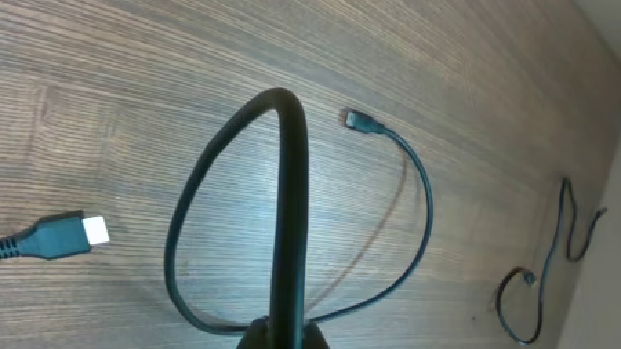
- range to the point at (497, 6): 48.1 centimetres
- greater camera distance (the point at (464, 181), the point at (170, 44)): the point at (464, 181)
- range the point at (170, 44) to the point at (497, 6): 37.1 centimetres
- farther target (the point at (468, 3), the point at (258, 86)): the point at (468, 3)
- the point at (540, 196) depth from viewpoint: 65.5 centimetres
